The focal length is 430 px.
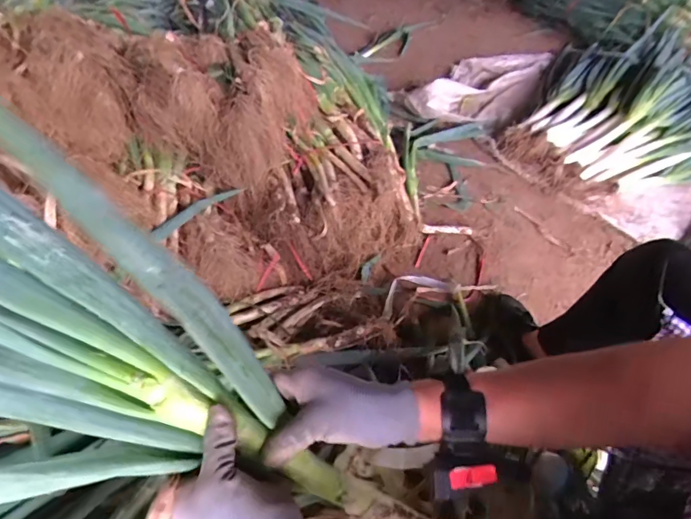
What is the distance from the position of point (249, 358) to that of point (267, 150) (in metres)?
0.742

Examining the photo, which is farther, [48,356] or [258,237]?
[258,237]

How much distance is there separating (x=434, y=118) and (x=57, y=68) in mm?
1041

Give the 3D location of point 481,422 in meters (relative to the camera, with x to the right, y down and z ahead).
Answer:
(0.111, 0.133, 0.345)

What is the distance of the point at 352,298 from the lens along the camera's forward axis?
1023 mm

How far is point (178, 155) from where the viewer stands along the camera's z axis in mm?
1004

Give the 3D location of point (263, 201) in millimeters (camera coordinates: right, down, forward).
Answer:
(-192, -135, 1034)

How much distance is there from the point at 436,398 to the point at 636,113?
1364mm

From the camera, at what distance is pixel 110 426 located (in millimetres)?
331

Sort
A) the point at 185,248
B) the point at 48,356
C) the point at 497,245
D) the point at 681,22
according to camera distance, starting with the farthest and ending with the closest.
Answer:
the point at 681,22 > the point at 497,245 > the point at 185,248 > the point at 48,356

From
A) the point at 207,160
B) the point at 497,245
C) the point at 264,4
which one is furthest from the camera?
the point at 264,4

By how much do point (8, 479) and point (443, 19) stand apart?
87.51 inches

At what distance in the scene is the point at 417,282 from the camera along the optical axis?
3.470ft

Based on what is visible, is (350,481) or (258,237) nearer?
(350,481)

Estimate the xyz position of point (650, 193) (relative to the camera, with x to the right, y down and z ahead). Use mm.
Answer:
(878, -188, 1231)

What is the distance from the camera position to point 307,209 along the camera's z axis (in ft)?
3.377

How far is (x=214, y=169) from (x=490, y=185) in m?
0.770

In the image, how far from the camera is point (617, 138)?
1.289 m

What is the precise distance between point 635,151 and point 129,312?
4.741 feet

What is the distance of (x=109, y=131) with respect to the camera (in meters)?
0.887

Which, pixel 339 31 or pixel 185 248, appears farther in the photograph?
pixel 339 31

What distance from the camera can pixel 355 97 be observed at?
1160mm

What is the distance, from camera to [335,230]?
1011 mm
